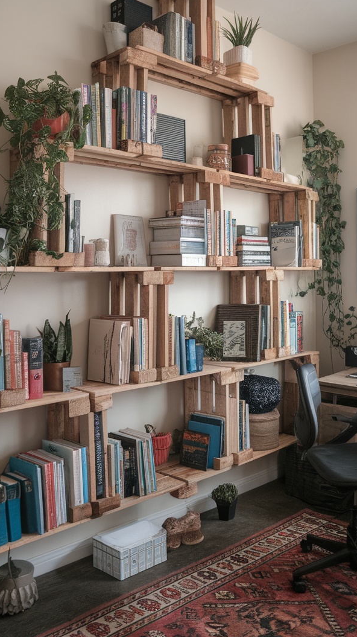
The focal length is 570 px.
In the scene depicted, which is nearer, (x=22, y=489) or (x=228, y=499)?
(x=22, y=489)

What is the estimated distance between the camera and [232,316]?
11.3 feet

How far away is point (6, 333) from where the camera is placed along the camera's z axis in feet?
7.46

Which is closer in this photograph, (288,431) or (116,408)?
(116,408)

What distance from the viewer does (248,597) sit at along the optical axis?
247 centimetres

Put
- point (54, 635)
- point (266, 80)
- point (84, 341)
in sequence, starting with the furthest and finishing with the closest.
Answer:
point (266, 80) > point (84, 341) > point (54, 635)

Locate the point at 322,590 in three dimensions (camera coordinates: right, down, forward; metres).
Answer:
(0.63, 1.18, 2.53)

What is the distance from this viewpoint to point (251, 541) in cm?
298

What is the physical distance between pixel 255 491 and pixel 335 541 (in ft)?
3.06

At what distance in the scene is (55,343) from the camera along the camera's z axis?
2.58 m

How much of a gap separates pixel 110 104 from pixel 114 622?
2189 millimetres

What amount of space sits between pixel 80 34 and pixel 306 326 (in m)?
2.53

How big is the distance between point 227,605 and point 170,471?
801mm

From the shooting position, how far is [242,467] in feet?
12.1

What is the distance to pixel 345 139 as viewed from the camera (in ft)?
13.2

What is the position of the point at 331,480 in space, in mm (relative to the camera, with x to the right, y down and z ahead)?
(649, 684, 2446)

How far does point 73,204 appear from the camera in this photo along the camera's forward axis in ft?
7.93

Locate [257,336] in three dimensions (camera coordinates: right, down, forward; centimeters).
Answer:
(46, 10, 335)

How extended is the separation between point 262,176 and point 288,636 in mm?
2334

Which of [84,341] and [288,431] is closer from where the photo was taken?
[84,341]

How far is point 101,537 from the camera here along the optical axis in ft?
8.94

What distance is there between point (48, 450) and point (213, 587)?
0.94 m

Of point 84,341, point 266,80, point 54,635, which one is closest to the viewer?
point 54,635
